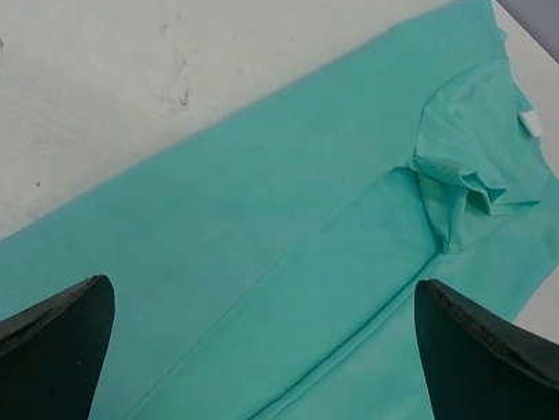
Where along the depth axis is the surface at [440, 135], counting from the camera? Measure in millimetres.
approx. 445 millimetres
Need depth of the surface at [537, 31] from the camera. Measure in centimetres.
approx. 57.3 centimetres
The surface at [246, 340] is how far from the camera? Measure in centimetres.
approx. 30.8 centimetres
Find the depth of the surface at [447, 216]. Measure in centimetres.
approx. 41.9 centimetres
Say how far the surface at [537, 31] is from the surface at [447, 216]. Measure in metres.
approx. 0.284 metres
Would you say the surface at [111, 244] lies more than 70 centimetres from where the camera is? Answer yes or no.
no
